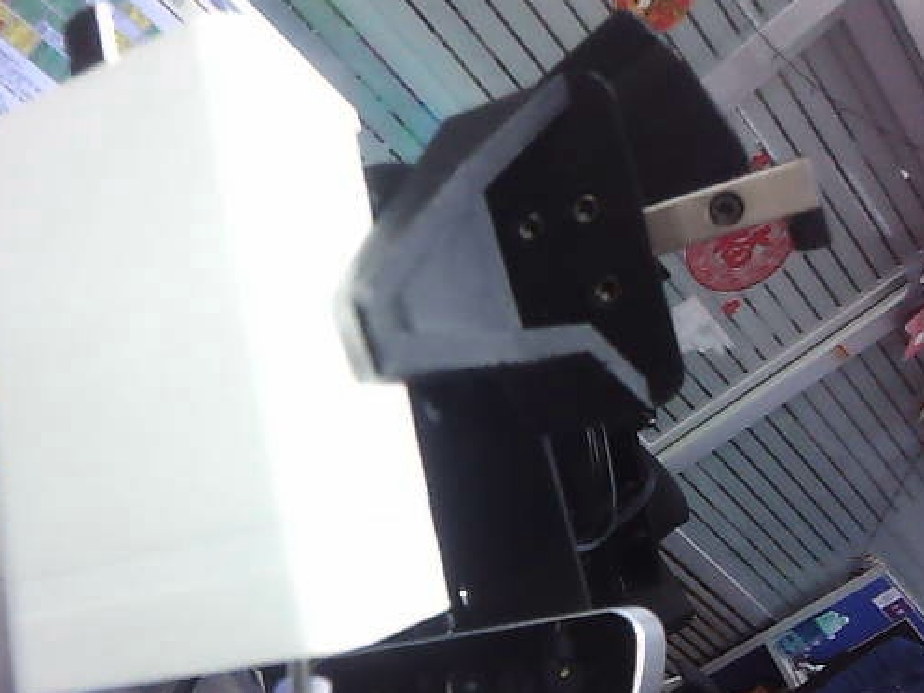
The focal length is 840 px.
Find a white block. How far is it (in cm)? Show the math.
Location: (213, 496)
Edge pixels: (137, 50), (235, 665)
Size in pixels = √((235 − 137)² + (665 − 50)²) = 623 px
Physical size ≈ 6.4 cm
Distance = focal length × physical size / size in pixels = 840 × 6.4 / 623 = 8.6 cm
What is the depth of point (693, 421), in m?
2.63
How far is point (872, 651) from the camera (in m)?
2.49
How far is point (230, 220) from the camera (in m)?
0.08
